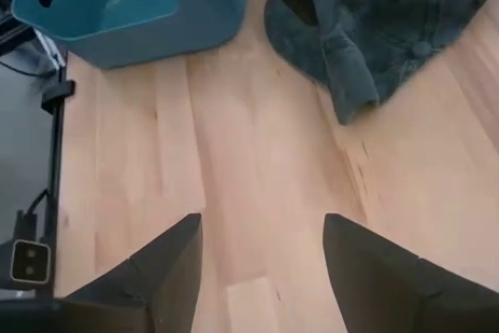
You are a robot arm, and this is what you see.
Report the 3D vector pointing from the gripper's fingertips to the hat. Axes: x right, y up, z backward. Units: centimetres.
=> [14.4, 16.6, -22.6]
